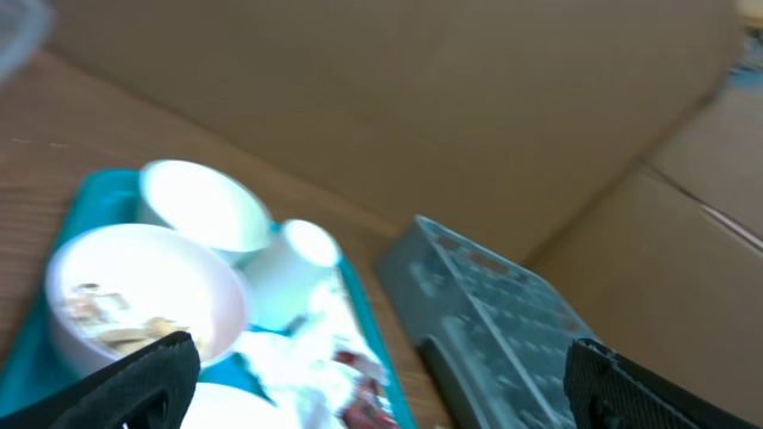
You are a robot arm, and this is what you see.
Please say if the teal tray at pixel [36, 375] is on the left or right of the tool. left
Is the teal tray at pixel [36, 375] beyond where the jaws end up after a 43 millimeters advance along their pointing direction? Yes
